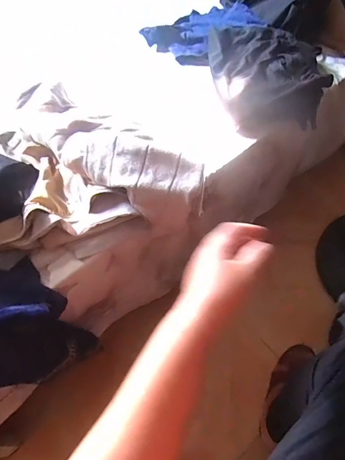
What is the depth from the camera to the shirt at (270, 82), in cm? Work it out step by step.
Edges: (212, 78), (333, 78)
True size parallel to the image plane ≈ 26.1 cm
Size in pixels = 333 − 212 = 121 px
Focal length ≈ 330 px
Depth = focal length × true size / size in pixels = 330 × 26.1 / 121 = 71.2 cm
